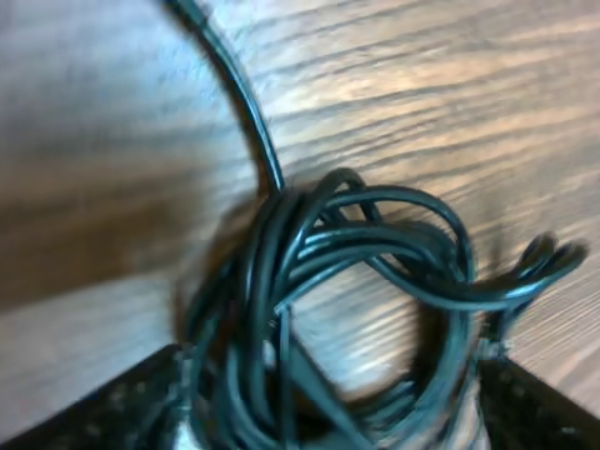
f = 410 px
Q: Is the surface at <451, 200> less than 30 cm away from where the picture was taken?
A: yes
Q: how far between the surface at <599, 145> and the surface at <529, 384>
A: 16 cm
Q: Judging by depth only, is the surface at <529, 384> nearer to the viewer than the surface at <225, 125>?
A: yes
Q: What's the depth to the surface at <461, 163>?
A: Depth: 16 cm.
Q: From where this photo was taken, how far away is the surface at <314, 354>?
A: It's about 15 cm away.
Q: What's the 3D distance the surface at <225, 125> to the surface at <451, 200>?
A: It's about 9 cm.
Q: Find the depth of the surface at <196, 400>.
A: Close to 13 cm.
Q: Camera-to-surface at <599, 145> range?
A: Somewhere near 18 cm.
